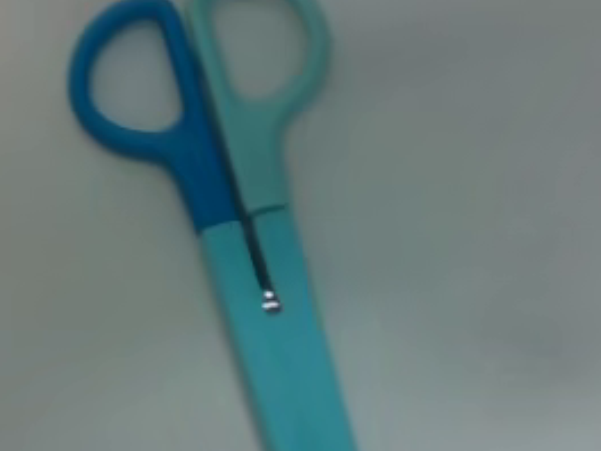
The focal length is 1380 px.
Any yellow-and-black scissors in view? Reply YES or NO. NO
